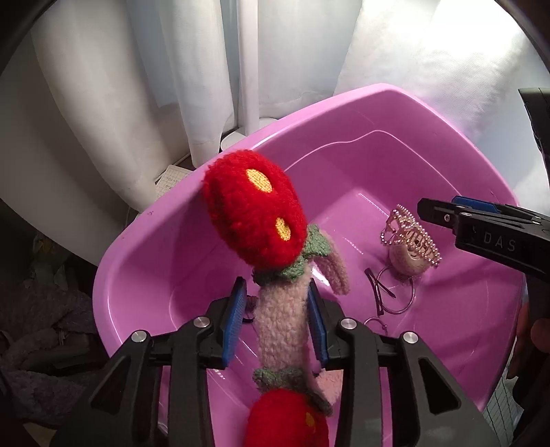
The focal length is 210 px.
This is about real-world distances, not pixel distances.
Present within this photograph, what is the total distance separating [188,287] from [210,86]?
236 millimetres

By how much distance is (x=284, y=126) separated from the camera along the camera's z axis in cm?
13.0

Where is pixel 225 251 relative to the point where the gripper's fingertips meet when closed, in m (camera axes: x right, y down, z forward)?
(-0.041, -0.017, 0.041)

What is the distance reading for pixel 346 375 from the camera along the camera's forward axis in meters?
0.056

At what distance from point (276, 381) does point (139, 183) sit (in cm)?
30.7

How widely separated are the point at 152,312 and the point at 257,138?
129 mm

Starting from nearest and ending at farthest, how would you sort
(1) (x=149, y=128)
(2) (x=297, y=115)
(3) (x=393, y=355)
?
(3) (x=393, y=355) < (2) (x=297, y=115) < (1) (x=149, y=128)

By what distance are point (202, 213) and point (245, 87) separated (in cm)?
25.1

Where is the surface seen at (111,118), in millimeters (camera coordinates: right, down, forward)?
(-196, -133, 168)

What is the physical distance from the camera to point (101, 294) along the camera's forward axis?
77 mm

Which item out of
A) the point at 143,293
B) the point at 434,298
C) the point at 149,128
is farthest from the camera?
the point at 149,128

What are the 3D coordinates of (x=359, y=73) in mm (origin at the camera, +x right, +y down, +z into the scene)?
(129, -241, 240)

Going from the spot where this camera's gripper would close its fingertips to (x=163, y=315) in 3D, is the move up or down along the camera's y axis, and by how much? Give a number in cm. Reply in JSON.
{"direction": "down", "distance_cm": 2.5}

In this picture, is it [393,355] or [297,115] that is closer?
[393,355]

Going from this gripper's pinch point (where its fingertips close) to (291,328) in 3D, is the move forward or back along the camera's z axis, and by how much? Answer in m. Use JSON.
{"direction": "back", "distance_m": 0.031}

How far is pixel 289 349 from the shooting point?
0.096 meters

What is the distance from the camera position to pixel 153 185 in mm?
315

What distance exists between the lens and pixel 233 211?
0.083 meters

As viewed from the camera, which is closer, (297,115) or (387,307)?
(297,115)

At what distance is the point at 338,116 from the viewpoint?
157 mm

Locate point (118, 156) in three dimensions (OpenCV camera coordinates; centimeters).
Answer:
(-20.1, -9.4, 20.2)

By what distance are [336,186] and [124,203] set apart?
0.384 metres

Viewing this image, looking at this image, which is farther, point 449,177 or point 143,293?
point 449,177

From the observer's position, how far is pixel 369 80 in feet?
0.825

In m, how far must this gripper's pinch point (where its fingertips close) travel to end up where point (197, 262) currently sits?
0.062

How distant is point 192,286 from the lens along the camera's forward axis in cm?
15.8

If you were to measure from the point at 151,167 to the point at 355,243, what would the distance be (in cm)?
35.9
